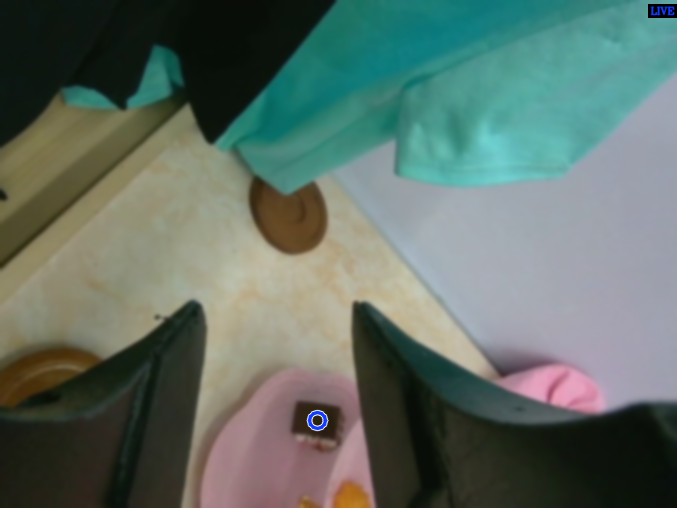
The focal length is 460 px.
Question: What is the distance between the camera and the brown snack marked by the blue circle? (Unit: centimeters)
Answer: 45.2

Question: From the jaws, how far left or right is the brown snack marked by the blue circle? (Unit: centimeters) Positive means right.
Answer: 3.9

